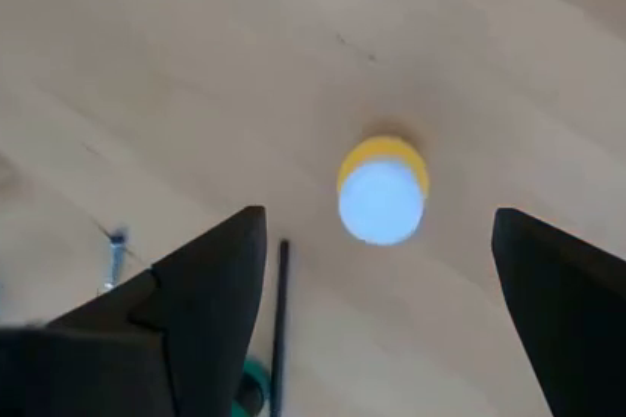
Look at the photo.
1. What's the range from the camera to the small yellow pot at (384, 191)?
Approximately 6.1 inches.
